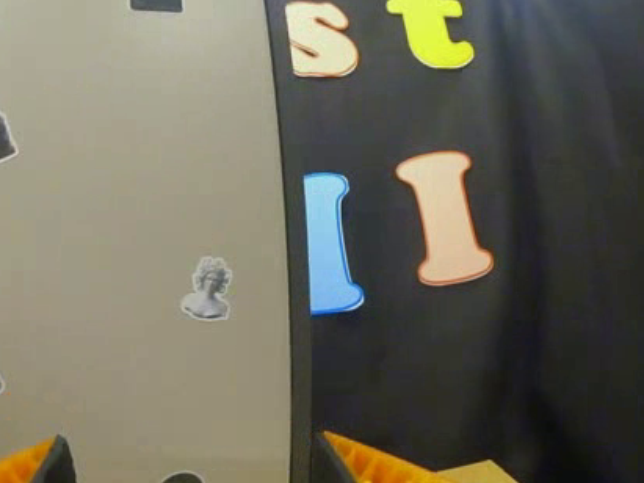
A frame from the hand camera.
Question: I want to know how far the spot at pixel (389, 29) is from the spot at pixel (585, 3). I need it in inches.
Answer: 18 inches

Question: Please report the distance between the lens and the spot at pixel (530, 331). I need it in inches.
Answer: 38 inches

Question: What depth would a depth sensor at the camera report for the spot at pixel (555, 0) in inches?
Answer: 36 inches

